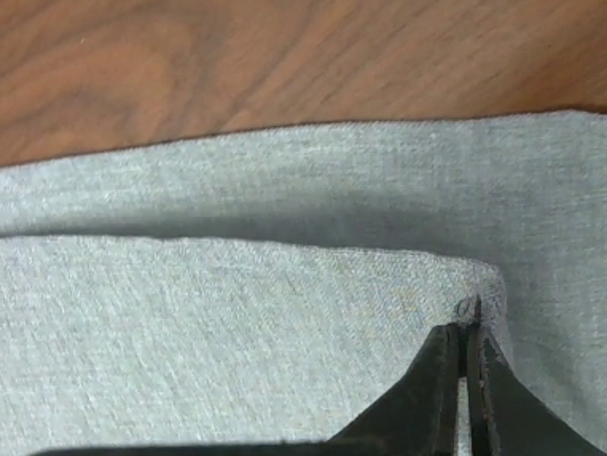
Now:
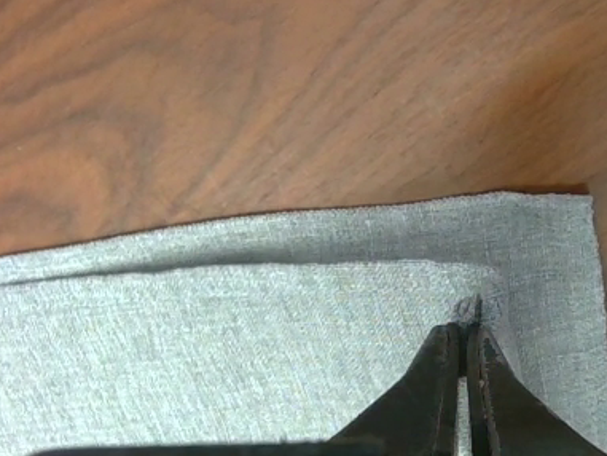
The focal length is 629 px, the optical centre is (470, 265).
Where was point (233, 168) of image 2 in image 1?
[298, 66]
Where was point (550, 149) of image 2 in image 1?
out of view
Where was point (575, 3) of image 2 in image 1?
out of view
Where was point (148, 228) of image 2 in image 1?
[208, 127]
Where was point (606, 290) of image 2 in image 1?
out of view
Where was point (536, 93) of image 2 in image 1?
out of view
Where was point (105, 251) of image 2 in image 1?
[163, 149]
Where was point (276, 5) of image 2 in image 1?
out of view
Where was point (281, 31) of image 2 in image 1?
out of view
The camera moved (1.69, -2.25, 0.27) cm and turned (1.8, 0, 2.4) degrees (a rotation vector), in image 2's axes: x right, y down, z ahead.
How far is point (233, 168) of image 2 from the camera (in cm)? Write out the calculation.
In image 1: (298, 66)
Lens distortion: small
Without the rotation = (298, 66) rotated by (-1.8, 0, -2.4) degrees = (292, 95)
Parallax in y = 95 - 168 = -73 px
Pixels from centre = 95 - 265 = -170 px
Depth = (focal length * move down - pixels from centre * move ahead) / parallax = (629 * (-2.25) - (-170) * 0.27) / (-73) = (-1415.25 - (-45.9)) / (-73) = -1369.35 / (-73) = 18.8 cm
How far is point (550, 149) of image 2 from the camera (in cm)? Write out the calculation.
In image 1: out of view, so can't triangulate
Depth by eye ~ 17.4 cm
